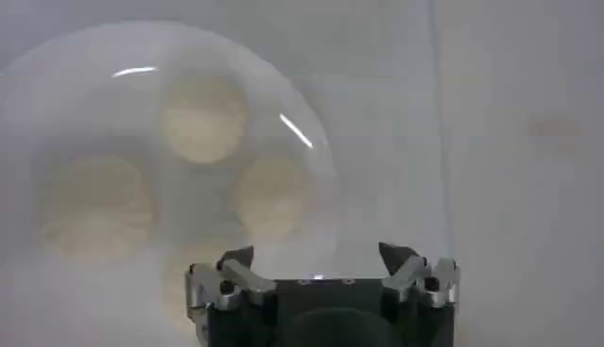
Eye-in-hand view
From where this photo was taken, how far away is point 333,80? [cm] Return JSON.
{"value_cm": 37.8}
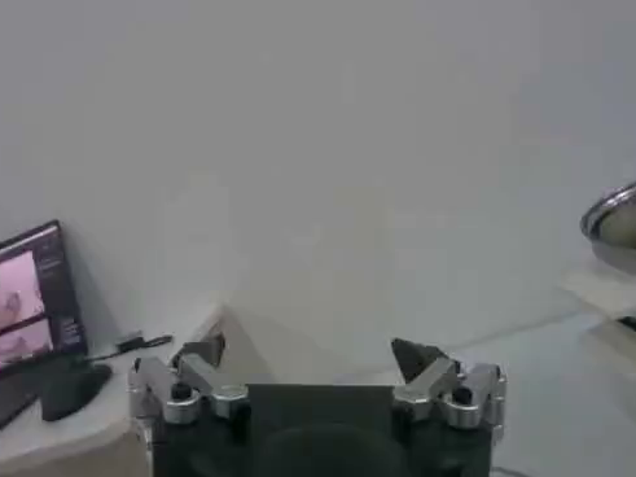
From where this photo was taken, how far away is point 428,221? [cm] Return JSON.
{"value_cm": 69.6}
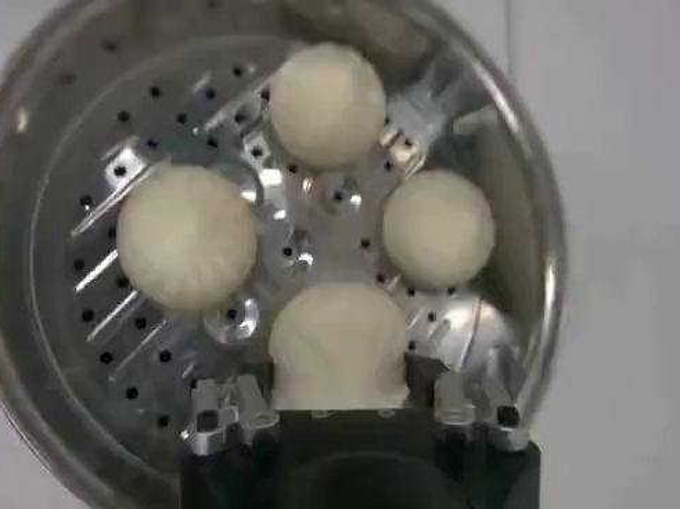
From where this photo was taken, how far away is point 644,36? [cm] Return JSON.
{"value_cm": 52.0}
